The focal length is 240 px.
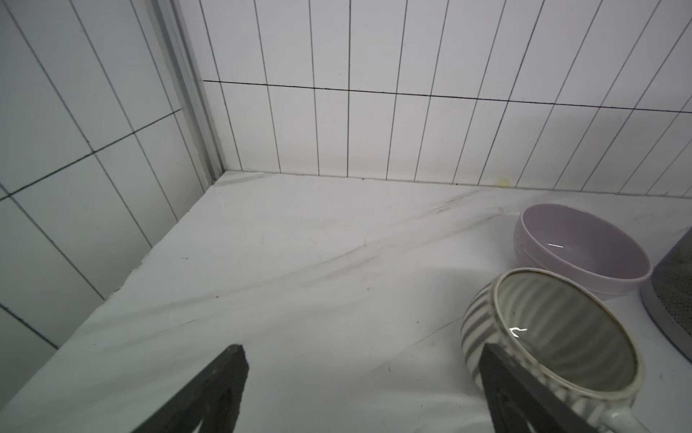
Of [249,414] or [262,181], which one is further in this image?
[262,181]

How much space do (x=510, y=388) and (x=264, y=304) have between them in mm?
217

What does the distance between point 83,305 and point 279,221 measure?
0.723 feet

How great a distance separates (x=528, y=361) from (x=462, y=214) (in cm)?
25.4

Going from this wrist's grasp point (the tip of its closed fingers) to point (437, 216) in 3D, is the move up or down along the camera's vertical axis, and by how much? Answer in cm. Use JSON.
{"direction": "up", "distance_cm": 5.2}

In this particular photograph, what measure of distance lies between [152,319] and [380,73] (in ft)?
1.329

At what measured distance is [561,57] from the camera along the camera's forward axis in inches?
14.18

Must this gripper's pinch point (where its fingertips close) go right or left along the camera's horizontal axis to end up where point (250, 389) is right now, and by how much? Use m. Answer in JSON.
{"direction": "left", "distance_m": 0.082}

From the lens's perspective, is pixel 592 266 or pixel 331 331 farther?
pixel 592 266

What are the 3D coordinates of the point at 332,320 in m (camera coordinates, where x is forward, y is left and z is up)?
(0.229, 0.024, -0.091)

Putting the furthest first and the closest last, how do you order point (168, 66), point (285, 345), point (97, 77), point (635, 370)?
point (168, 66) > point (97, 77) > point (285, 345) > point (635, 370)

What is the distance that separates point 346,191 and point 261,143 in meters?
0.189

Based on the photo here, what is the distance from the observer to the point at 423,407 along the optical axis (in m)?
0.182

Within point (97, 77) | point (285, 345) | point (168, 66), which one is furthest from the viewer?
point (168, 66)

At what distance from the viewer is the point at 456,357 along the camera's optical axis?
8.30 inches

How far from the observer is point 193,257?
276mm

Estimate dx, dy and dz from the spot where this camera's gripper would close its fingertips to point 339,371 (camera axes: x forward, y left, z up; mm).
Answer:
(102, 15, -66)

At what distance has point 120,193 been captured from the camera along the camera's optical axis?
304 millimetres

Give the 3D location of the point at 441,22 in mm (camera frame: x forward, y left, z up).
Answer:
(343, -117, 257)

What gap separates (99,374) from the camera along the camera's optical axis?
186 mm

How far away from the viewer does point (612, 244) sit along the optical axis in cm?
26.4

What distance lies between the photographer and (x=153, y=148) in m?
0.350

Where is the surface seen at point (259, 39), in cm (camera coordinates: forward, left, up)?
(36.2, 14.7, 24.8)

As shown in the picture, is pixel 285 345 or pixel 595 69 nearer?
pixel 285 345

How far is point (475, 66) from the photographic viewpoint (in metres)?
0.371

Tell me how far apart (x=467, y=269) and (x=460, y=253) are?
0.079 ft

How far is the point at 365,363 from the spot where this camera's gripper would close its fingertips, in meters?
0.125
